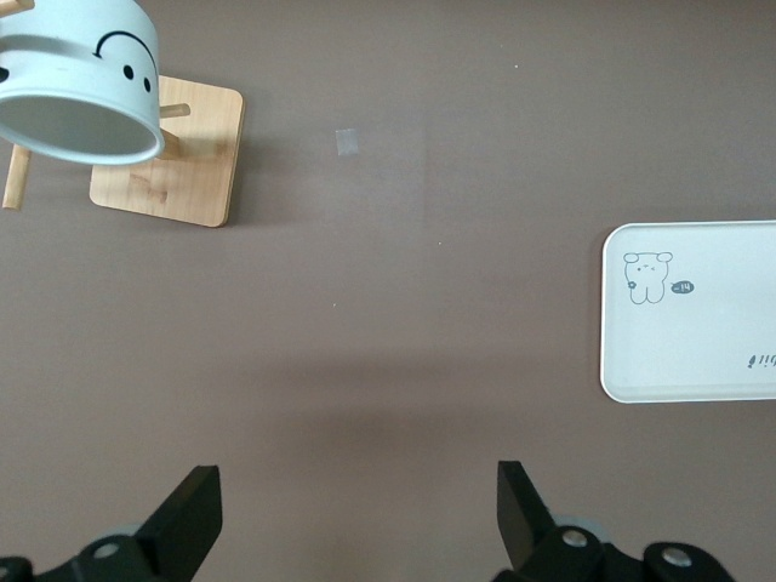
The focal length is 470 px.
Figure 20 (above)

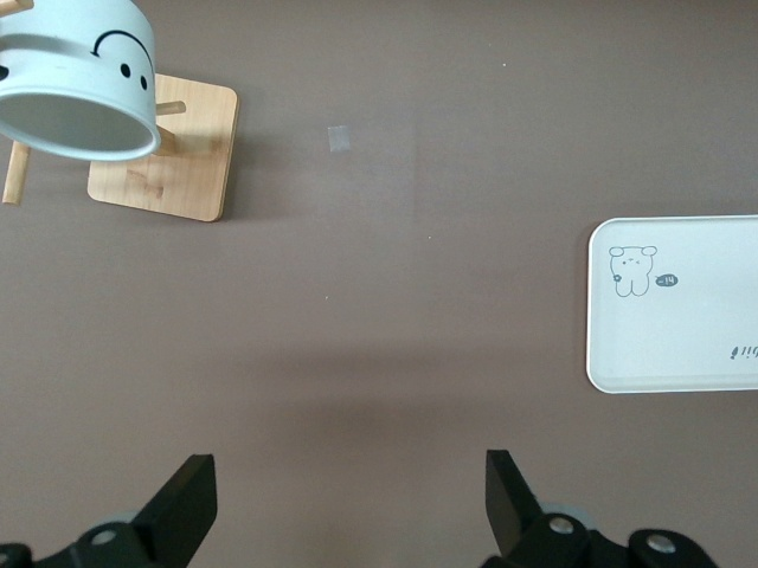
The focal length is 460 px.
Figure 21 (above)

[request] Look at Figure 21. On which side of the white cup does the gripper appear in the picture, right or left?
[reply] right
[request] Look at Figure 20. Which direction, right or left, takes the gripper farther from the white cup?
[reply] right
